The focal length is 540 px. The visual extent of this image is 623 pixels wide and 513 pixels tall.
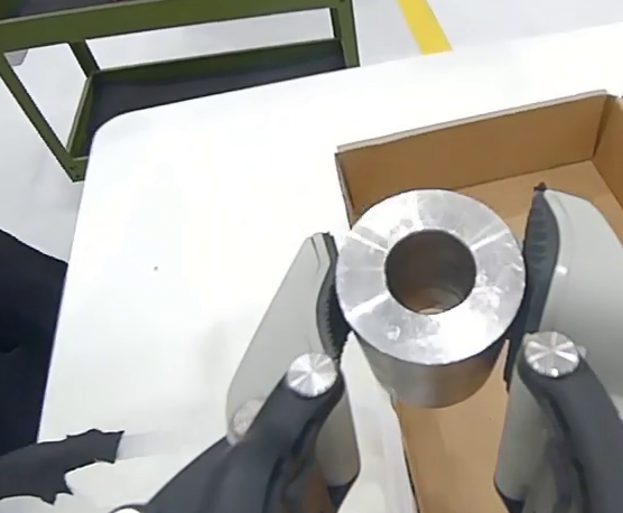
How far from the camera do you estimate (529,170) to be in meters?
0.40

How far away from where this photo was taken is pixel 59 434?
0.38 m

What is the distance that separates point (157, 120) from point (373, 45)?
1115mm

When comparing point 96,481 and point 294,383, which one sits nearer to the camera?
point 294,383

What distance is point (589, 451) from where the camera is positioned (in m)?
0.07

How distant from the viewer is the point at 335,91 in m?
0.52

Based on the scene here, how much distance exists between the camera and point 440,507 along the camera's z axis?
0.28 meters

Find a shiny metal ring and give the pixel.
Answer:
(430,279)

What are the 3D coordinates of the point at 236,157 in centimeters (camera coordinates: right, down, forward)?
(-6.5, -8.6, 49.4)

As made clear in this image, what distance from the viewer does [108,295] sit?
434 millimetres

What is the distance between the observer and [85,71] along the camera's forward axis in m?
1.43

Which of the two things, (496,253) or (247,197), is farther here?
(247,197)

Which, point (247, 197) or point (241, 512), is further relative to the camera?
point (247, 197)

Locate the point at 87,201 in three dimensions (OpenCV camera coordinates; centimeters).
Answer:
(-18.5, -4.7, 50.4)

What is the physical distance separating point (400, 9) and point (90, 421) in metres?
1.55

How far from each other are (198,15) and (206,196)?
2.162 feet

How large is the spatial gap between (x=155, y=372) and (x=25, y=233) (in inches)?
43.34

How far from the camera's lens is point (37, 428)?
24.23 inches
